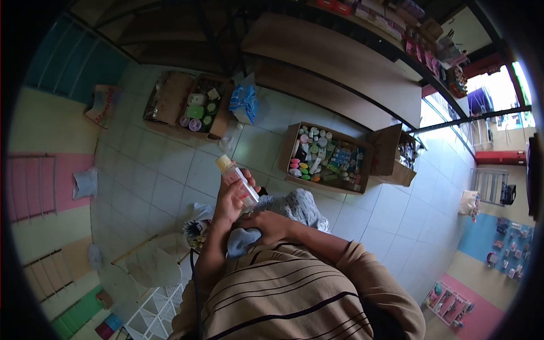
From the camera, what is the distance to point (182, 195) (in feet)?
4.03

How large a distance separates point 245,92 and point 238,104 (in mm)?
82

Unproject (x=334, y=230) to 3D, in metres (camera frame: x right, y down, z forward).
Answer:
(0.457, 0.404, 1.202)

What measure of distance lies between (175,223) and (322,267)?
137.7cm

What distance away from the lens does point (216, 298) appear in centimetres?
19.8

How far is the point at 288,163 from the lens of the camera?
3.365 feet

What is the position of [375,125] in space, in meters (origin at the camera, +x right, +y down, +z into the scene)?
(0.814, -0.402, 1.173)

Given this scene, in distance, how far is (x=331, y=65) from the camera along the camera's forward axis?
0.81 metres

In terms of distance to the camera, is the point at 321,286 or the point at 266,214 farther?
the point at 266,214

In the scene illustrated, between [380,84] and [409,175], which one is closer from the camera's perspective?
[380,84]

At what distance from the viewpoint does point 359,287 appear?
245 millimetres

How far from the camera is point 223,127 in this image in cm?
108.4

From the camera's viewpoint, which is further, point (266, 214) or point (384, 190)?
point (384, 190)

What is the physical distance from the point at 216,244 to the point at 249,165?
0.89 m

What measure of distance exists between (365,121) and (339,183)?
513 mm

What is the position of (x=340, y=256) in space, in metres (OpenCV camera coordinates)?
(0.146, 0.177, 0.333)

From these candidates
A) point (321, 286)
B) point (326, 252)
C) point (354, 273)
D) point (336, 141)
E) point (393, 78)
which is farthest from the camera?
point (336, 141)

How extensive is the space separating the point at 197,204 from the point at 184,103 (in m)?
0.71

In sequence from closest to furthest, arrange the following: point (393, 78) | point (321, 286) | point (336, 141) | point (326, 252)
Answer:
point (321, 286) → point (326, 252) → point (393, 78) → point (336, 141)

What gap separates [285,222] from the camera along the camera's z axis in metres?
0.37

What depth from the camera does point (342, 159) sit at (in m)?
1.10

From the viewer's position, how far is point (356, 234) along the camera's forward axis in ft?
3.97

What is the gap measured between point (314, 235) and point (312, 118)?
3.295 feet
